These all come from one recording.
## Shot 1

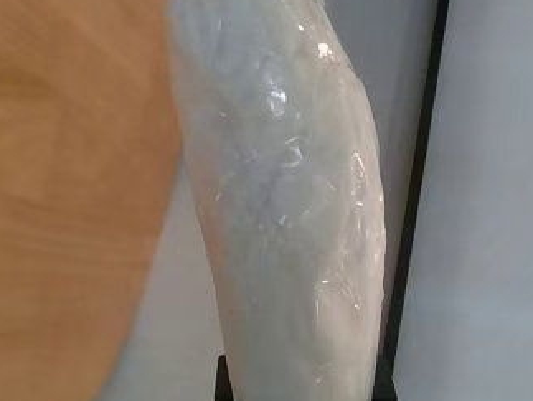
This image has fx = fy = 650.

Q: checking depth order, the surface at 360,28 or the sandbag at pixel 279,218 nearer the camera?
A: the sandbag at pixel 279,218
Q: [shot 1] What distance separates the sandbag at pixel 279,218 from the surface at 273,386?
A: 3.5 cm
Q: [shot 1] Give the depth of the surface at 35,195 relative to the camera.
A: 42.7 cm
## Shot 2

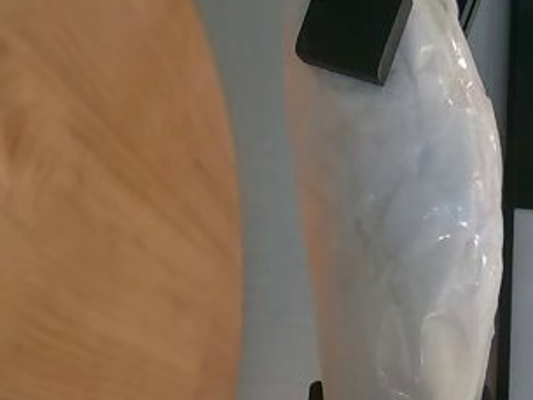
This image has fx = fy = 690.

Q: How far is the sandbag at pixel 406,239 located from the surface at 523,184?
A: 67.6 cm
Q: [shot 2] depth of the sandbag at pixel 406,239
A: 13.5 cm
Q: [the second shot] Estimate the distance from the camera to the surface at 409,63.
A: 13.5 cm
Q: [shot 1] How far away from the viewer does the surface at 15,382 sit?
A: 43.6 cm
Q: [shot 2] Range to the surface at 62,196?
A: 36.5 cm
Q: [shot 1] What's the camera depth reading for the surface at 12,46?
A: 37.7 cm
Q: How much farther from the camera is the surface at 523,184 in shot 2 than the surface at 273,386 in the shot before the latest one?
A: 62.2 cm
